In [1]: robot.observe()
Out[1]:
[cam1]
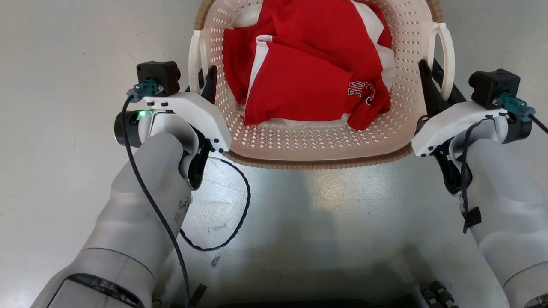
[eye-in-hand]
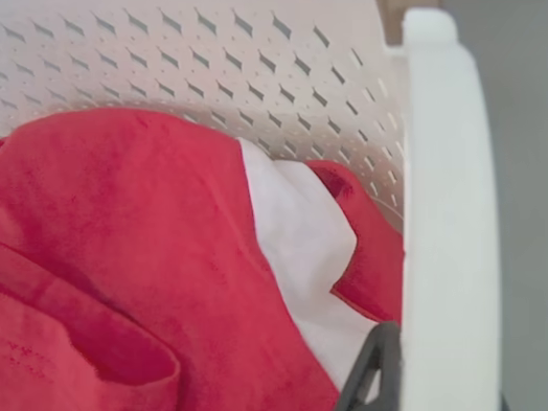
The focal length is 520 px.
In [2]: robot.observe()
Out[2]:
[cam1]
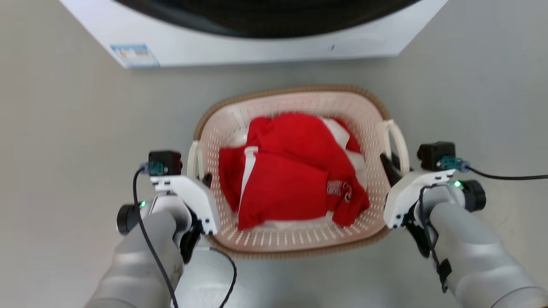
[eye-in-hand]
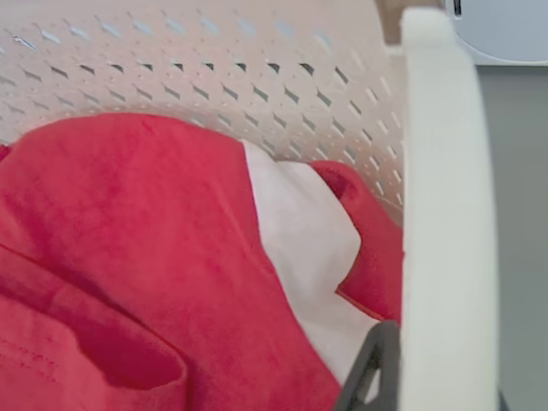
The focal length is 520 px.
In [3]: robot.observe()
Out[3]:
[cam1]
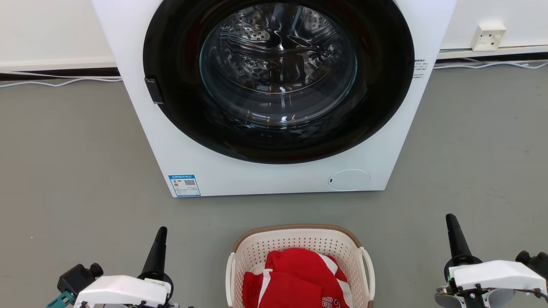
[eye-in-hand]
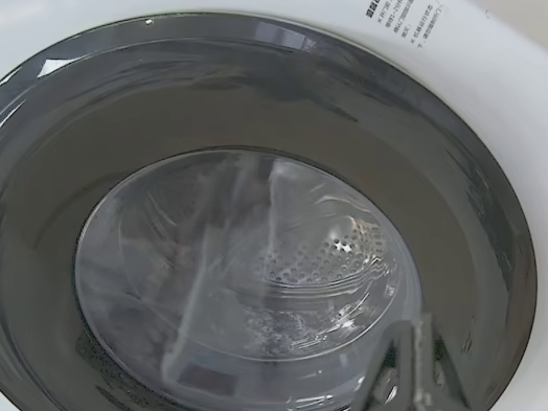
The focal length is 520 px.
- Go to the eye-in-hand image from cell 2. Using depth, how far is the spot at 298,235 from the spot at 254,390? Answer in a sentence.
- distance from the spot at 298,235 to the spot at 254,390 is roughly 4.5 centimeters
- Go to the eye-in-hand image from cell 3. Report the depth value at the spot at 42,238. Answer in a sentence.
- The spot at 42,238 has a depth from the camera of 39.7 centimeters.
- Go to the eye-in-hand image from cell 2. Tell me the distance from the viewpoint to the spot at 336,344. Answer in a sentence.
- The depth of the spot at 336,344 is 14.2 centimeters.
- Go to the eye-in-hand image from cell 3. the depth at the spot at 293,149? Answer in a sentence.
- The spot at 293,149 lies at roughly 35.5 centimeters from the camera.
